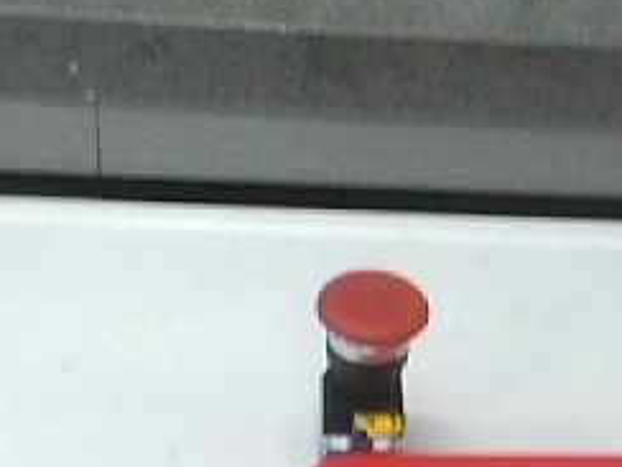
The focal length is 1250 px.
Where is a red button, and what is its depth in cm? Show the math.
Pixel: (368, 304)
Edges: (317, 308), (426, 308)
Span in pixels = 426 - 317 = 109 px
Real span: about 3.7 cm
Depth = focal length * real span / span in pixels = 1250 * 3.7 / 109 = 42.4 cm
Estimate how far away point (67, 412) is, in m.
0.475
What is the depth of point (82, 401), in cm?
48.1
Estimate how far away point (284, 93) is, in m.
0.547
